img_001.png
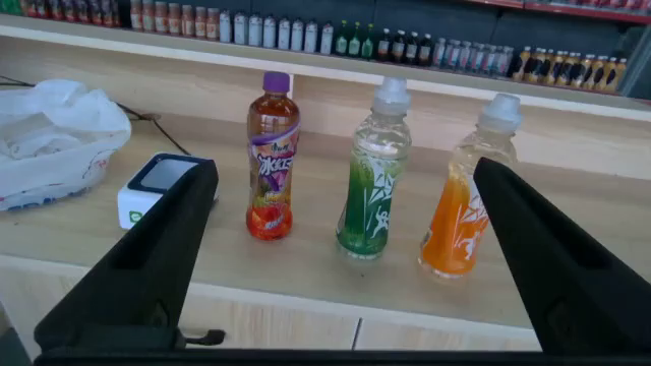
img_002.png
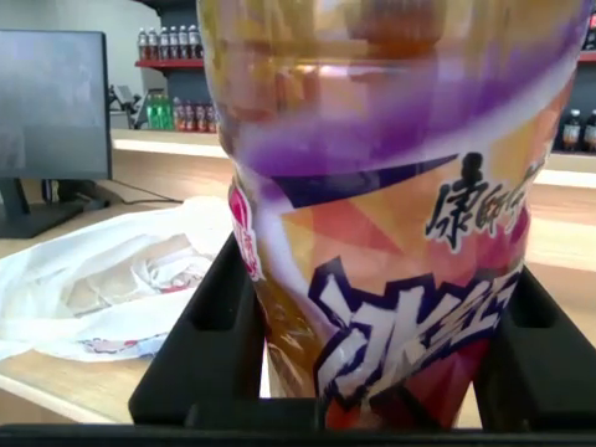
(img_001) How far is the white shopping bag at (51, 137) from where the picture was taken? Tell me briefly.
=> Approximately 559 millimetres.
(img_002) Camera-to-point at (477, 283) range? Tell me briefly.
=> 70 millimetres, roughly.
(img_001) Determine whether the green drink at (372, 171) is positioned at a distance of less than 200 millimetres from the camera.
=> No
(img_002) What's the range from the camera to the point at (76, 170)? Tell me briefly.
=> Depth: 835 millimetres.
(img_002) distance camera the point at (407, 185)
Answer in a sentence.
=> The camera is 60 millimetres from the point at (407, 185).
